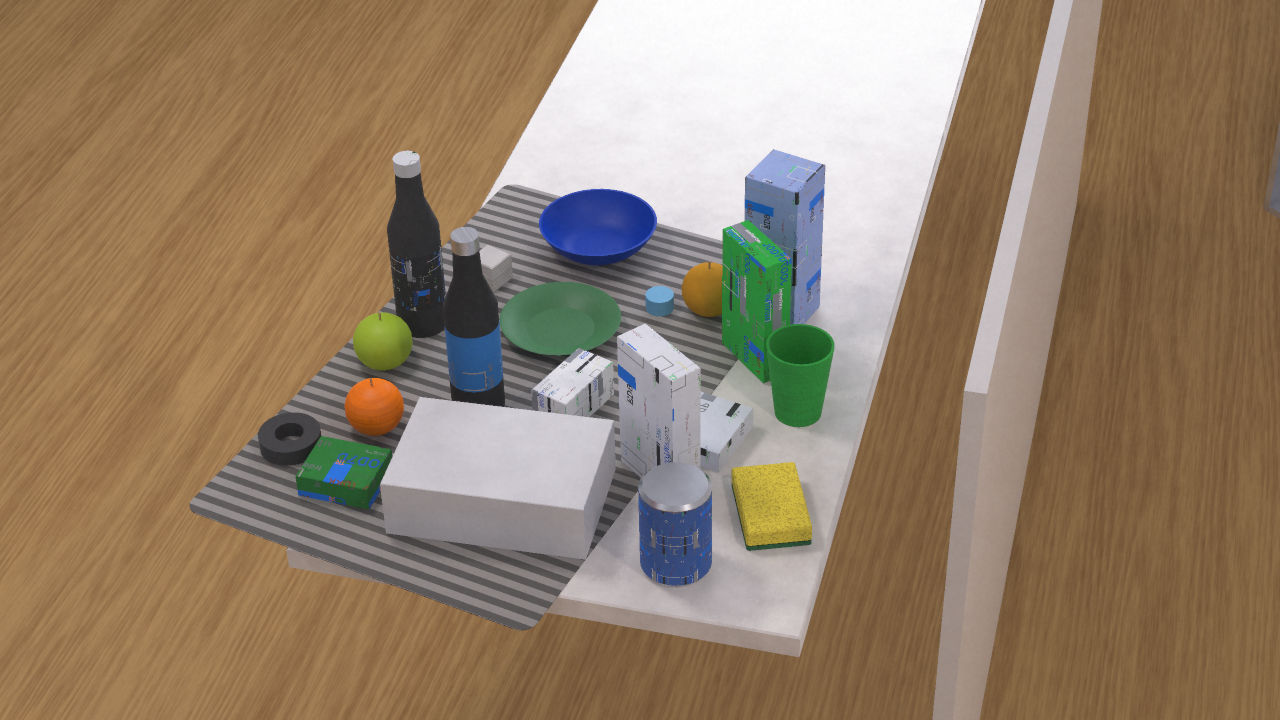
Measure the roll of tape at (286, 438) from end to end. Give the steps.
Physical span ≈ 6.7 cm
Edge pixels: (259, 443), (320, 434)
Apparent span = √((320 - 259)² + (443 - 434)²) = 62 px
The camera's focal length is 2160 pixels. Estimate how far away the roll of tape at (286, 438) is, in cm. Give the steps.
Depth = focal length · physical span / apparent span = 2160 · 6.7 / 62 = 233.4 cm
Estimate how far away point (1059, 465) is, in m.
3.241
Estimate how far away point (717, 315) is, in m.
2.540
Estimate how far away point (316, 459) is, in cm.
231.9
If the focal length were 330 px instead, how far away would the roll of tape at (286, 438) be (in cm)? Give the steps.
Depth = focal length · physical span / apparent span = 330 · 6.7 / 62 = 35.7 cm
